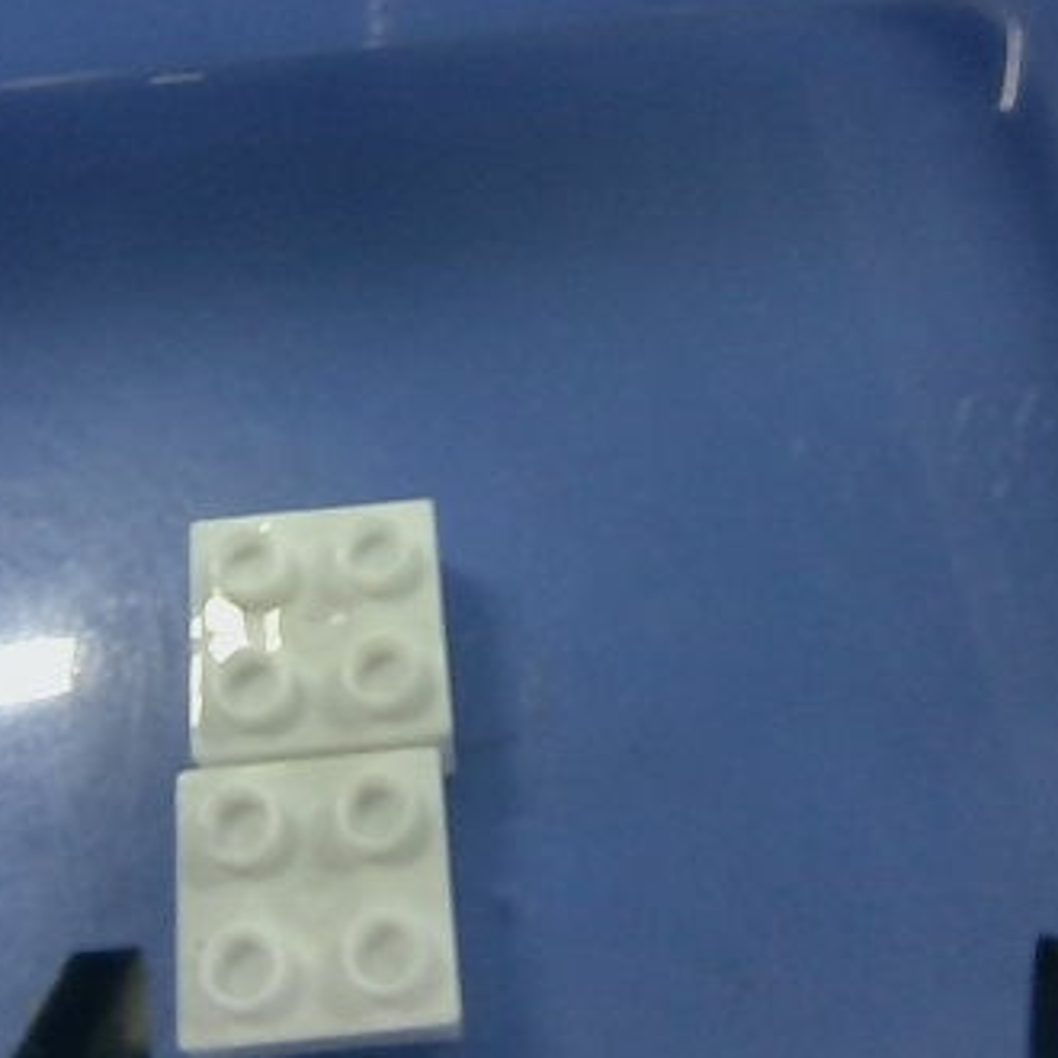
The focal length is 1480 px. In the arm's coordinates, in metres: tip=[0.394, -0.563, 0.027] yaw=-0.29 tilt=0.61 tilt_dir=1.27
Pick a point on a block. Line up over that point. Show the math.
Block: pixel (319, 940)
Spot straight below the gripper: (568, 1031)
Error right in the image ≈ -0.029 m
Error up in the image ≈ 0.008 m
Image right, in the arm's axes = (cos(yaw), sin(yaw)) = (cos(-0.29), sin(-0.29)) = (0.958, -0.286)
Image up, in the arm's axes = (-sin(yaw), cos(yaw)) = (0.286, 0.958)
Move = error right · image right + error up · image up = -0.029 · (0.958, -0.286) + 0.008 · (0.286, 0.958) = (-0.025, 0.016) m
Goal = tip + move = (0.394, -0.563) + (-0.025, 0.016) = (0.369, -0.547) m
Length of the move = √((-0.025)² + 0.016²) = 0.030 m
Lined up before moving (within 0.02 m)? 0.030 ≥ 0.02, so no
